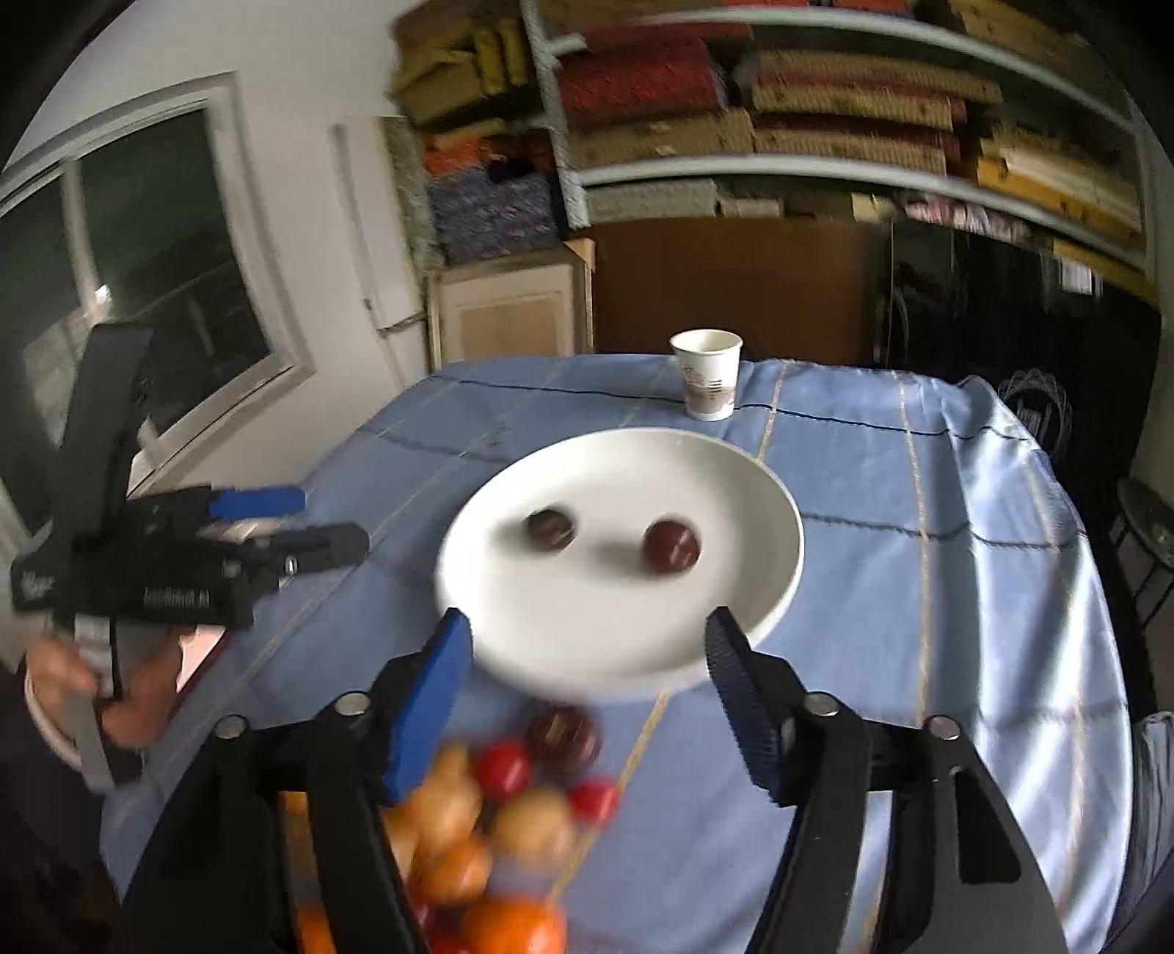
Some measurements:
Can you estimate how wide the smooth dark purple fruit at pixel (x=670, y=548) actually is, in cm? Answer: 4 centimeters
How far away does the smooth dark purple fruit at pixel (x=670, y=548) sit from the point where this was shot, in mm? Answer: 285 millimeters
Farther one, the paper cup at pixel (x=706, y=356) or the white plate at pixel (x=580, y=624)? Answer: the paper cup
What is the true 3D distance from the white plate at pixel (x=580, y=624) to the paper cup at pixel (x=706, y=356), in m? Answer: 0.28 meters
